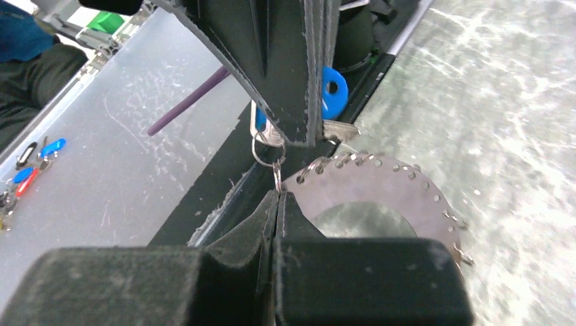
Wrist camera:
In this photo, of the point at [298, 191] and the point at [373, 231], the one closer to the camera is the point at [298, 191].
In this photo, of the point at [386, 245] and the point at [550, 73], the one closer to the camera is the point at [386, 245].
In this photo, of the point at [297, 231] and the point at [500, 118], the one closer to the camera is the point at [297, 231].
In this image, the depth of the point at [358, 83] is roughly 29.3 cm.
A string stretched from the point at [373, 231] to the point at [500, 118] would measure 13.7 cm.
